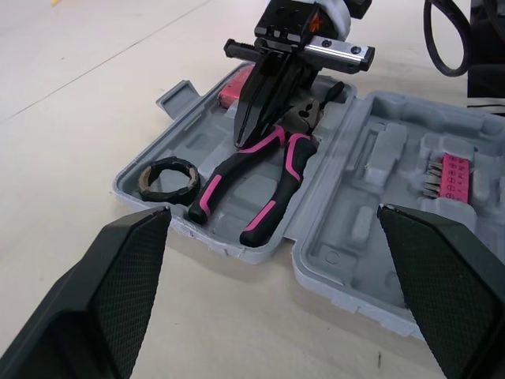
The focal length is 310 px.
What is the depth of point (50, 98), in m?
0.354
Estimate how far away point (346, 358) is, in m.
0.162
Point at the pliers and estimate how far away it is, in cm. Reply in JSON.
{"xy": [297, 124], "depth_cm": 24.7}
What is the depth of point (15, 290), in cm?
19.6
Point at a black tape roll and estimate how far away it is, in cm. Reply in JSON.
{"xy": [185, 197], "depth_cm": 20.9}
